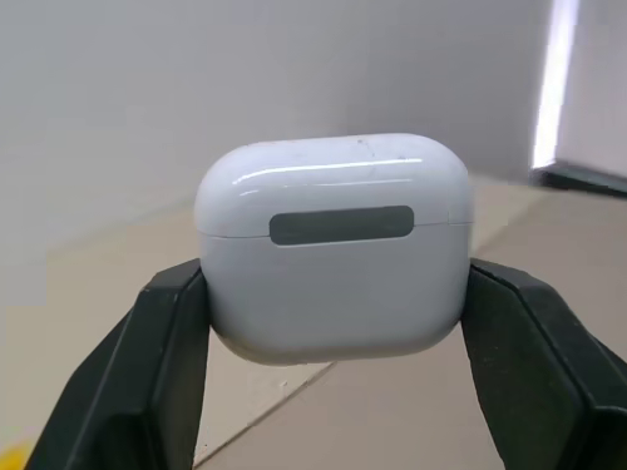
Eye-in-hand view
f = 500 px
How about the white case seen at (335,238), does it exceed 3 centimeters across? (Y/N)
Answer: Y
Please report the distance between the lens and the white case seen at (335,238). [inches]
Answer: 3 inches
